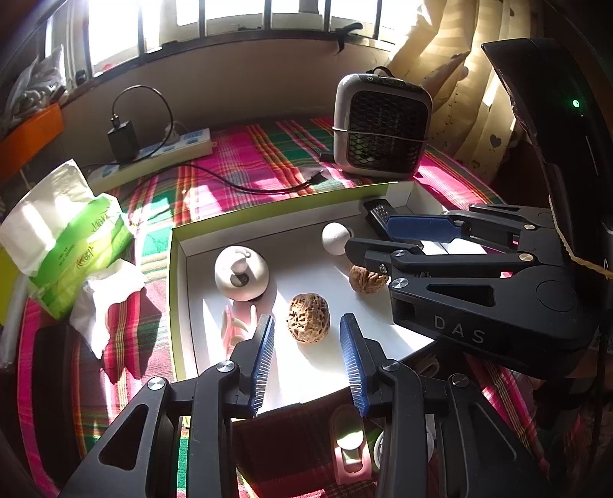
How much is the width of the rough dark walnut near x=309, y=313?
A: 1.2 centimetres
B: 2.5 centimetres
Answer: B
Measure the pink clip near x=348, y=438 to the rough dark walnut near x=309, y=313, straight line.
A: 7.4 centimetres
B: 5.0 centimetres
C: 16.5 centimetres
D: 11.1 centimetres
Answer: A
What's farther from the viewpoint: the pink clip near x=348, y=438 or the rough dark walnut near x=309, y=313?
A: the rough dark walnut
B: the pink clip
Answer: A
